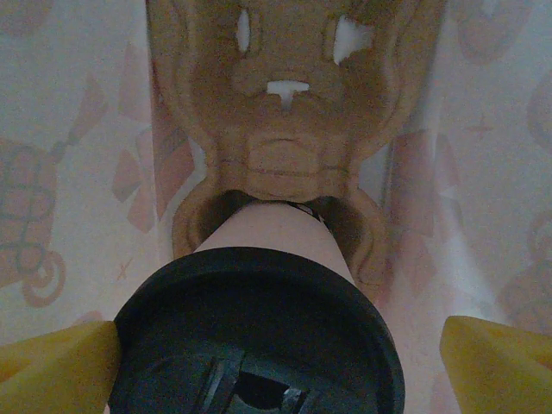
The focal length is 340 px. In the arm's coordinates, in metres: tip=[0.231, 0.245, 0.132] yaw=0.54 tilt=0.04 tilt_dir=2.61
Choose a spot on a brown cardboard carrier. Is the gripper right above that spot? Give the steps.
Brown cardboard carrier: pixel (293, 103)
Where the gripper would land: (281, 334)
Error right in the image ≈ 0.006 m
Error up in the image ≈ 0.051 m
Image right, in the arm's axes = (cos(yaw), sin(yaw)) = (cos(0.54), sin(0.54)) = (0.858, 0.514)
Image up, in the arm's axes = (-sin(yaw), cos(yaw)) = (-0.514, 0.858)
Move = error right × image right + error up × image up = 0.006 × (0.858, 0.514) + 0.051 × (-0.514, 0.858) = (-0.021, 0.047) m
Goal = tip + move = (0.231, 0.245) + (-0.021, 0.047) = (0.210, 0.292) m
Distance to move = √((-0.021)² + 0.047²) = 0.051 m
Lined up (within 0.02 m)? 0.051 ≥ 0.02, so no
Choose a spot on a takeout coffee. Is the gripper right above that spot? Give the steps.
Takeout coffee: pixel (259, 315)
Where the gripper would land: (281, 334)
Error right in the image ≈ -0.005 m
Error up in the image ≈ 0.016 m
Image right, in the arm's axes = (cos(yaw), sin(yaw)) = (cos(0.54), sin(0.54)) = (0.858, 0.514)
Image up, in the arm's axes = (-sin(yaw), cos(yaw)) = (-0.514, 0.858)
Move = error right × image right + error up × image up = -0.005 × (0.858, 0.514) + 0.016 × (-0.514, 0.858) = (-0.013, 0.011) m
Goal = tip + move = (0.231, 0.245) + (-0.013, 0.011) = (0.218, 0.256) m
Distance to move = √((-0.013)² + 0.011²) = 0.017 m
Lined up (within 0.02 m)? 0.017 < 0.02, so yes
